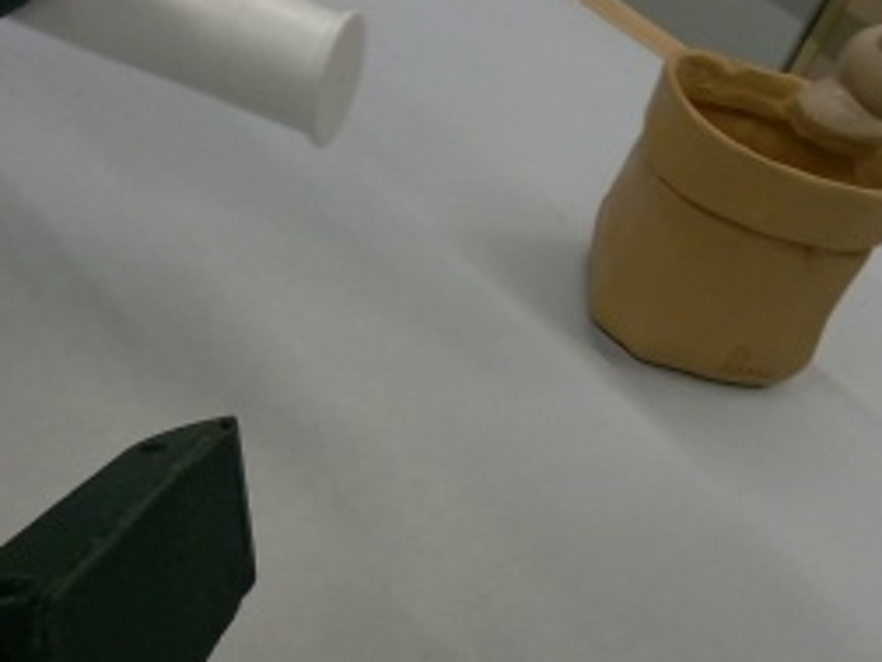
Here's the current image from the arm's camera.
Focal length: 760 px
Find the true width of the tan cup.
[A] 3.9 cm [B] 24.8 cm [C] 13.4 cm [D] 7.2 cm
[D]
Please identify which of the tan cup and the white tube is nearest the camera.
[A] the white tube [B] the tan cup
[A]
